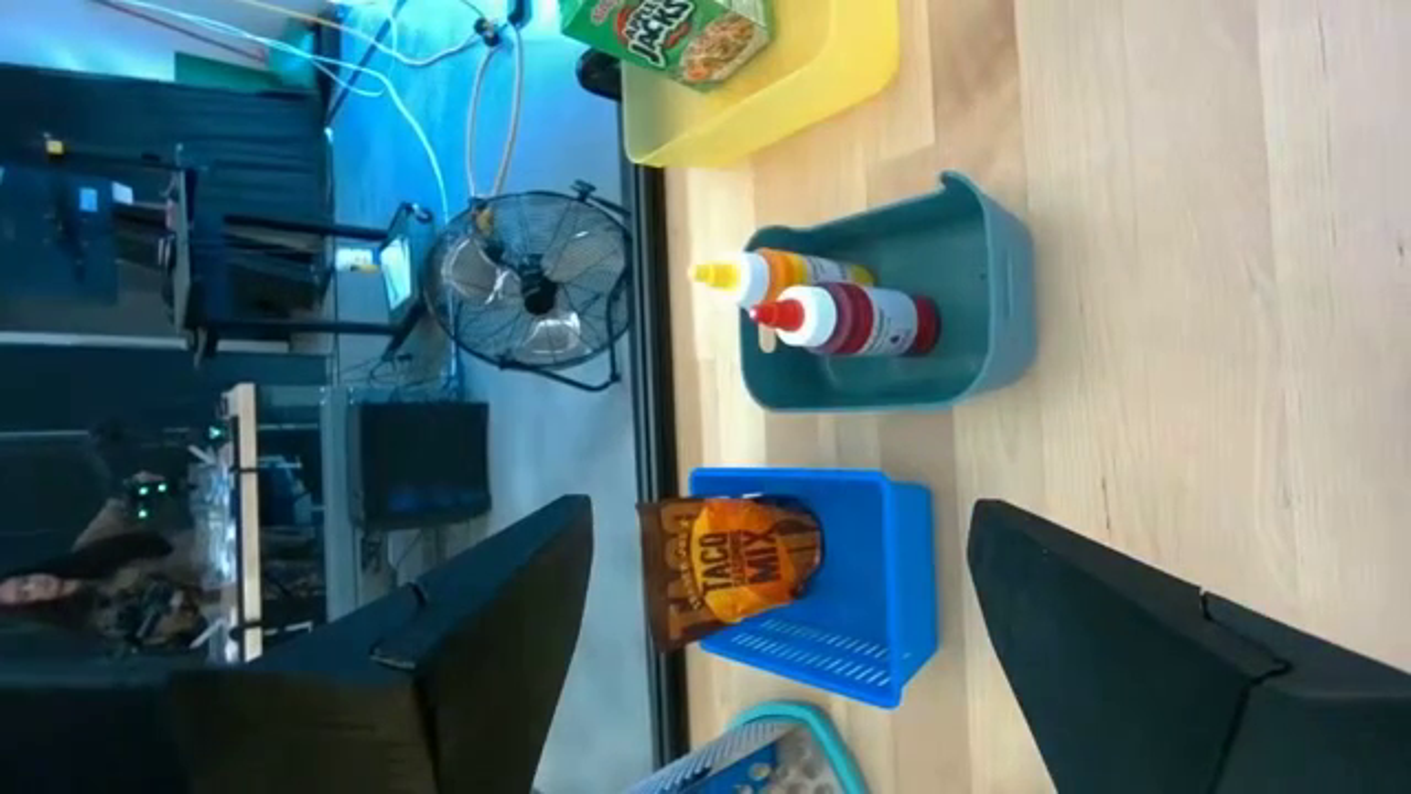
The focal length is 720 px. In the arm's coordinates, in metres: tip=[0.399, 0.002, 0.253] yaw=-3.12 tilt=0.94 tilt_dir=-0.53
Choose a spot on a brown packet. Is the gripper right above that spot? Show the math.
Brown packet: pixel (733, 550)
Spot straight below the gripper: (1242, 488)
Error right in the image ≈ -0.230 m
Error up in the image ≈ -0.037 m
Image right, in the arm's axes = (cos(yaw), sin(yaw)) = (cos(-3.12), sin(-3.12)) = (-1.000, -0.022)
Image up, in the arm's axes = (-sin(yaw), cos(yaw)) = (0.022, -1.000)
Move = error right * image right + error up * image up = -0.230 * (-1.000, -0.022) + (-0.037) * (0.022, -1.000) = (0.229, 0.042) m
New position = tip + move = (0.399, 0.002) + (0.229, 0.042) = (0.628, 0.044) m
Length of the move = sqrt(0.229^2 + 0.042^2) = 0.233 m
Lined up (within 0.02 m)? 0.233 >= 0.02, so no
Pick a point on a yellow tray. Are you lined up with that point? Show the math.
Yellow tray: pixel (830, 58)
Spot straight below the gripper: (1242, 488)
Error right in the image ≈ -0.147 m
Error up in the image ≈ 0.218 m
Image right, in the arm's axes = (cos(yaw), sin(yaw)) = (cos(-3.12), sin(-3.12)) = (-1.000, -0.022)
Image up, in the arm's axes = (-sin(yaw), cos(yaw)) = (0.022, -1.000)
Move = error right * image right + error up * image up = -0.147 * (-1.000, -0.022) + 0.218 * (0.022, -1.000) = (0.152, -0.215) m
New position = tip + move = (0.399, 0.002) + (0.152, -0.215) = (0.551, -0.213) m
Length of the move = sqrt(0.152^2 + (-0.215)^2) = 0.263 m
Lined up (within 0.02 m)? 0.263 >= 0.02, so no
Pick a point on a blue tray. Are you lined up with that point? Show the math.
Blue tray: pixel (942, 245)
Spot straight below the gripper: (1242, 488)
Error right in the image ≈ -0.122 m
Error up in the image ≈ 0.126 m
Image right, in the arm's axes = (cos(yaw), sin(yaw)) = (cos(-3.12), sin(-3.12)) = (-1.000, -0.022)
Image up, in the arm's axes = (-sin(yaw), cos(yaw)) = (0.022, -1.000)
Move = error right * image right + error up * image up = -0.122 * (-1.000, -0.022) + 0.126 * (0.022, -1.000) = (0.125, -0.123) m
New position = tip + move = (0.399, 0.002) + (0.125, -0.123) = (0.524, -0.121) m
Length of the move = sqrt(0.125^2 + (-0.123)^2) = 0.175 m
Lined up (within 0.02 m)? 0.175 >= 0.02, so no
